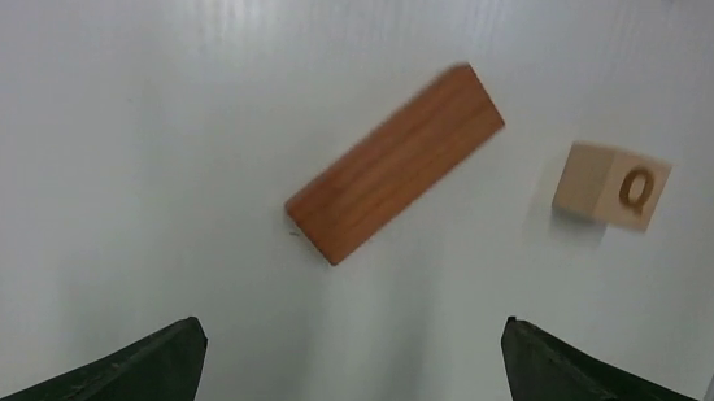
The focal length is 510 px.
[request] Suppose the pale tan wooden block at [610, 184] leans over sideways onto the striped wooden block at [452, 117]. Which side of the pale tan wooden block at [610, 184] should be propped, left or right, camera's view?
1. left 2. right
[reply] 1
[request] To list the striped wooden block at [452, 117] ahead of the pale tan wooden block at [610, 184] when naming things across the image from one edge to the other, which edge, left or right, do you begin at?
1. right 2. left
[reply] 2
